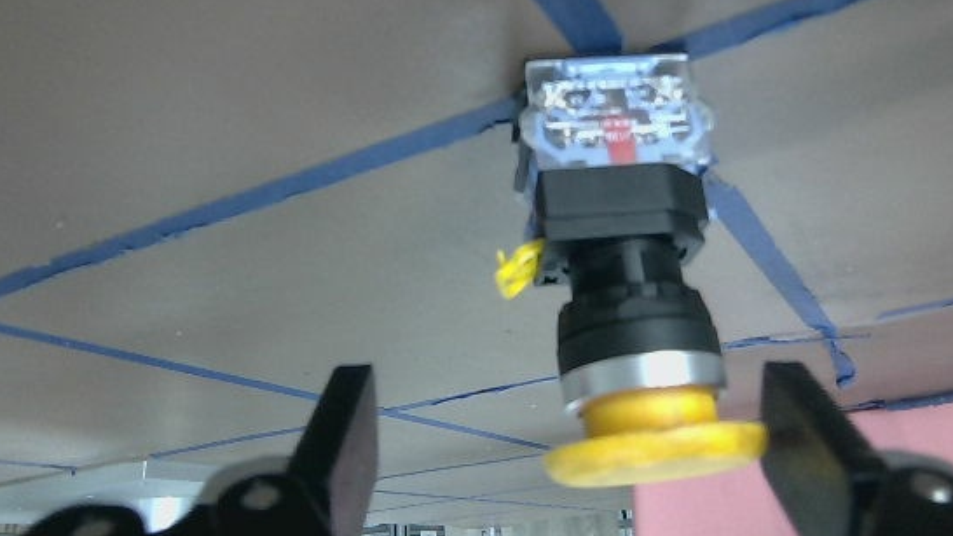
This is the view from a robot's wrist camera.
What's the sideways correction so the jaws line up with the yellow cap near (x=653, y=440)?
Right 11 mm
